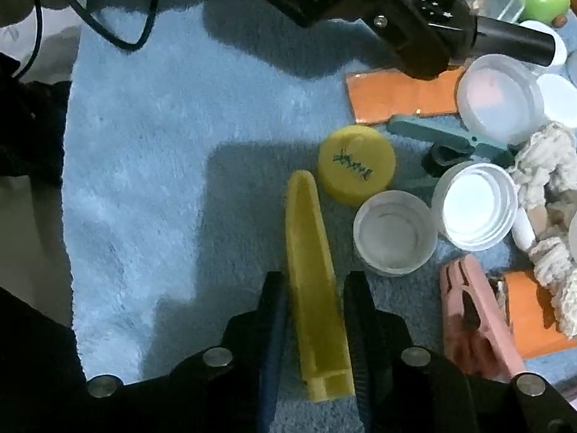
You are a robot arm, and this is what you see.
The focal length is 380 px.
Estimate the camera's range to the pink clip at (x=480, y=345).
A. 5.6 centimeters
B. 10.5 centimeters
B
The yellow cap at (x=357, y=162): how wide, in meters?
0.030 meters.
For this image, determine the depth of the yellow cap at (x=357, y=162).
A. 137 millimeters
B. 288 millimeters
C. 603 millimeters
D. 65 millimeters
A
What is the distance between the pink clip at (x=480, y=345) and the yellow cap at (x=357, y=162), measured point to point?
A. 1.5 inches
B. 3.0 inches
B
